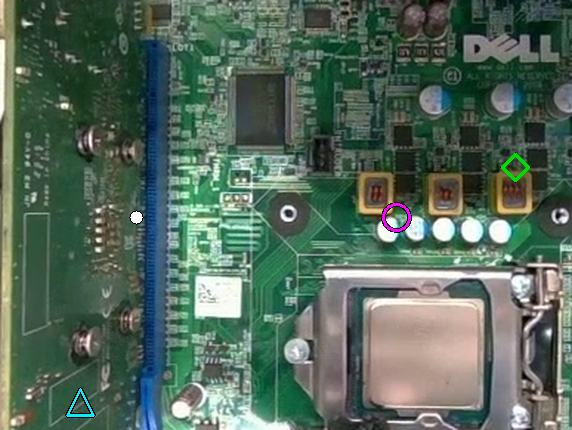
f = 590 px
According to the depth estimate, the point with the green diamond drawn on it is 158 mm from the camera.
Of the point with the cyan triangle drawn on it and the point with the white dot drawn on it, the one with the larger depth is the point with the white dot drawn on it.
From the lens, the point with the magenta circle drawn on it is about 159 mm away.
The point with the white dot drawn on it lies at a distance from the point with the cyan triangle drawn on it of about 48 mm.
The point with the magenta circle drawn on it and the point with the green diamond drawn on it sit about 36 mm from each other.
